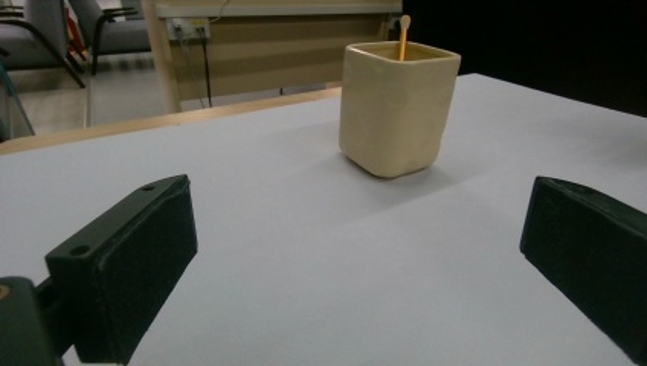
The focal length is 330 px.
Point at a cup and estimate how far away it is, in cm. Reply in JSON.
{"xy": [397, 107], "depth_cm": 27.9}
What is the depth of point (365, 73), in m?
0.28
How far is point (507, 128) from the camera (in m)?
0.44
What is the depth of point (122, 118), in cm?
223.9
